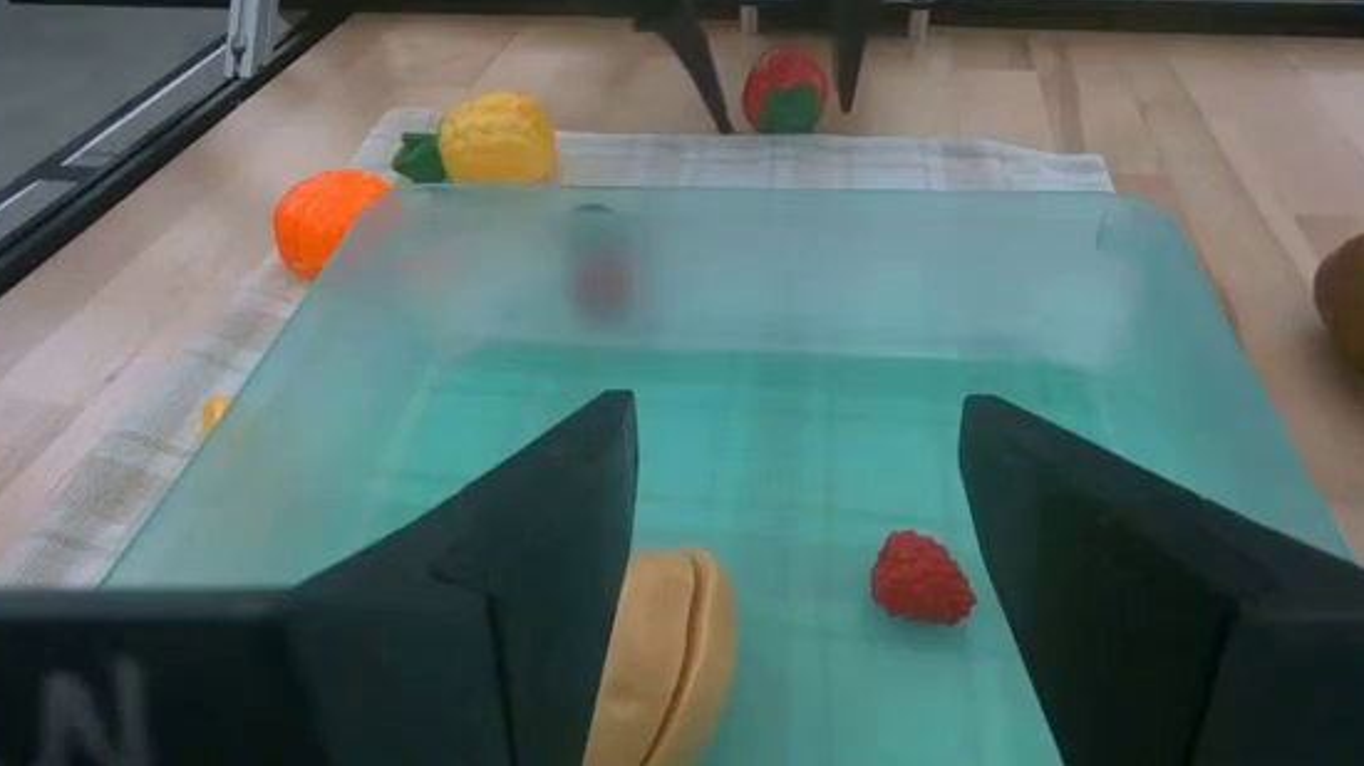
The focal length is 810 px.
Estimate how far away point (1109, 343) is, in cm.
27.0
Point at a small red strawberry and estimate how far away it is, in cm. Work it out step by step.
Location: (921, 581)
Edge pixels: (876, 559), (971, 607)
Span in pixels = sqrt((971 - 876)**2 + (607 - 559)**2) = 106 px
Real span ~ 2.7 cm
Distance = focal length * real span / span in pixels = 810 * 2.7 / 106 = 20.6 cm
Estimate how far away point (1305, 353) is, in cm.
29.3
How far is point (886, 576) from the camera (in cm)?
21.4
